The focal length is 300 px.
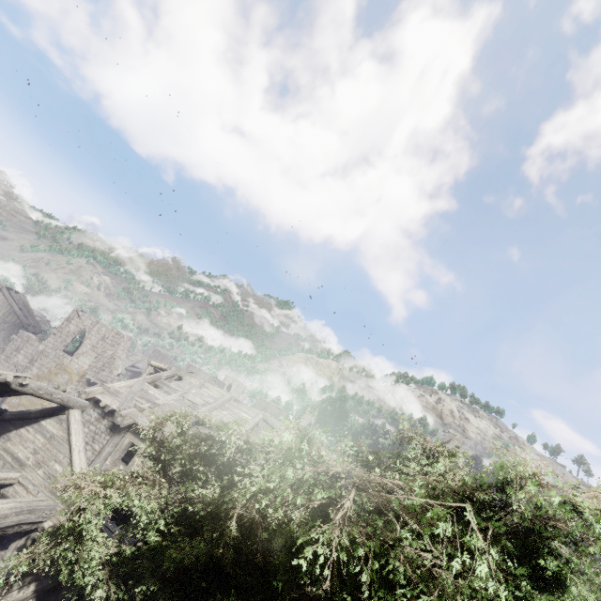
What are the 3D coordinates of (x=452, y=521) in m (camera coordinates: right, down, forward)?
(1.88, 2.74, 3.73)

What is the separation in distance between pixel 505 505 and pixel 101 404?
1721cm

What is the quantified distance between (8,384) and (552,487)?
548 inches

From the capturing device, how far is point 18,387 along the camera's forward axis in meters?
10.0

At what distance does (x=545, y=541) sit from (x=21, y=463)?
15.7 m

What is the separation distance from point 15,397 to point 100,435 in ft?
71.4

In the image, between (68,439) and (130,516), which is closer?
(68,439)

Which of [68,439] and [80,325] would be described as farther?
[80,325]

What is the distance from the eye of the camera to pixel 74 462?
1080 centimetres

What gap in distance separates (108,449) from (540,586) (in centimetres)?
1641

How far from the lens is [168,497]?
808 cm

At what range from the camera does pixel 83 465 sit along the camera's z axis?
35.6 feet

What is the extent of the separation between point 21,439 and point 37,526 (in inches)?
138

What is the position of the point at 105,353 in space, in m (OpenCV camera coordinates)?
(-19.95, 5.43, 30.77)

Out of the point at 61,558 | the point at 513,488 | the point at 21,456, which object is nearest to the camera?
the point at 513,488

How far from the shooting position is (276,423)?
61.2 ft

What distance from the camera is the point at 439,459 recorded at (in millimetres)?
6676

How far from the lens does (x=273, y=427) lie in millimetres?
18531

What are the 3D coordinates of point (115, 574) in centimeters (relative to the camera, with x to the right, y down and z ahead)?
(-392, 582, 639)

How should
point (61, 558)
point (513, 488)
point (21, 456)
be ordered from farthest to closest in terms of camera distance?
1. point (21, 456)
2. point (61, 558)
3. point (513, 488)

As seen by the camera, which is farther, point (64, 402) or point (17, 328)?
point (17, 328)

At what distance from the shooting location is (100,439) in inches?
577

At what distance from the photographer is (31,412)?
12.0 m
